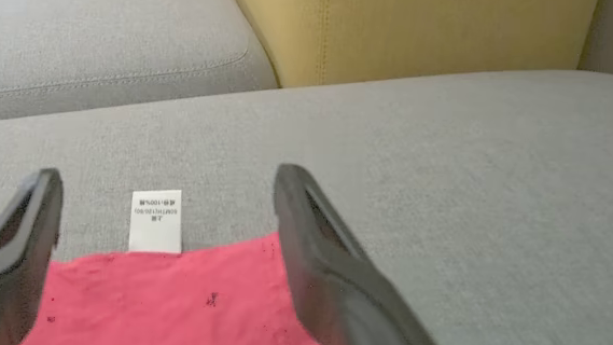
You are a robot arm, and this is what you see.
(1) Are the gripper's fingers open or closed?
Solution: The gripper's fingers are open.
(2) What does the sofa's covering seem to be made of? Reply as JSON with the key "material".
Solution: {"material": "fabric"}
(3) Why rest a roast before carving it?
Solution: To help it keep its juices
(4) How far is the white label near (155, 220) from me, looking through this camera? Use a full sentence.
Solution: The z-distance from the camera to the white label near (155, 220) is 28.0cm.
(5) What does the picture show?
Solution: A robot gripper's two dark fingers are over a pinkish-red cloth with a white tag, lying on a grey sofa with a yellow section behind.
